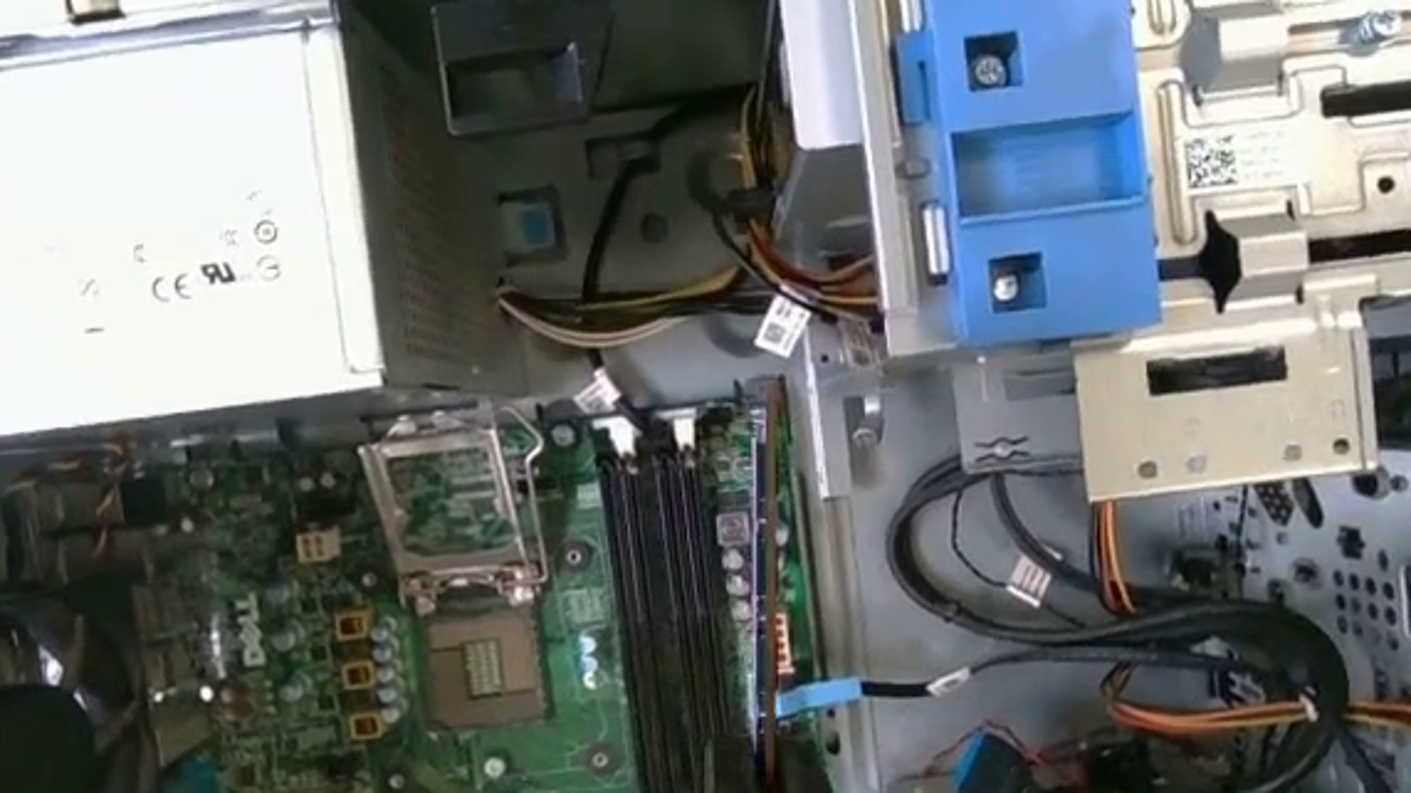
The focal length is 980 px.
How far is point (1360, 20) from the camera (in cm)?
19.8
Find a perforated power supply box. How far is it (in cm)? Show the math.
Pixel: (211, 216)
Edges: (172, 30), (208, 411)
Size in pixels = √((208 − 172)² + (411 − 30)²) = 383 px
Actual size ≈ 8.0 cm
Distance from the camera = focal length × actual size / size in pixels = 980 × 8.0 / 383 = 20.5 cm
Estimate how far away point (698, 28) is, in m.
0.261
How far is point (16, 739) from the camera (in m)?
0.252
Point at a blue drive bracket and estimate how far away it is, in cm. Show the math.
Pixel: (1019, 67)
Edges: (908, 140), (1139, 117)
Size in pixels = √((1139 − 908)² + (140 − 117)²) = 232 px
Actual size ≈ 4.5 cm
Distance from the camera = focal length × actual size / size in pixels = 980 × 4.5 / 232 = 19.0 cm
